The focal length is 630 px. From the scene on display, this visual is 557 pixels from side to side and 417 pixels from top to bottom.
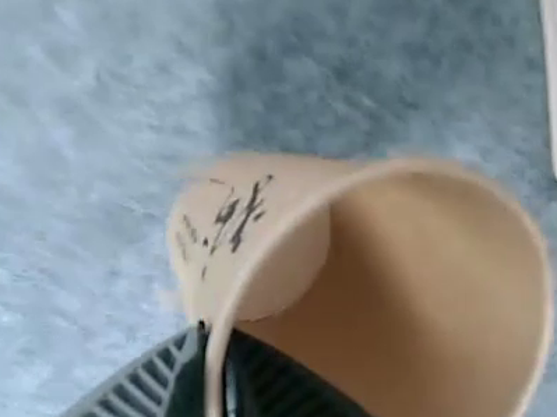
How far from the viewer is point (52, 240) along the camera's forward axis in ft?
0.862

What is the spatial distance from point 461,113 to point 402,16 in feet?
0.128

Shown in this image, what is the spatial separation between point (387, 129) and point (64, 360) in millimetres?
173

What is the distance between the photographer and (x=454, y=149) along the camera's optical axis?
228 millimetres

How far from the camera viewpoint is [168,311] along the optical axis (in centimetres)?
26.3

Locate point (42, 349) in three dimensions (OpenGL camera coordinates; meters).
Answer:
(-0.105, -0.063, -0.278)

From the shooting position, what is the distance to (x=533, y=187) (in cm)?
22.7

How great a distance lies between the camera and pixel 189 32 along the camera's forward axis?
0.234 meters

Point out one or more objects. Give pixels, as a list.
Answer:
- tapered brown paper cup [388,315]

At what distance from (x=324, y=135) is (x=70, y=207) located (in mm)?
108

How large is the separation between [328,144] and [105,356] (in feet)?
0.445

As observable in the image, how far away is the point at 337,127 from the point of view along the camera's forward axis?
233 millimetres

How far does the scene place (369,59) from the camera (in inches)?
8.85

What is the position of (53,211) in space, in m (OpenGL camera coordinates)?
(-0.093, -0.001, -0.259)

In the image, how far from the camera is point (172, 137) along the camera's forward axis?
24.3 cm
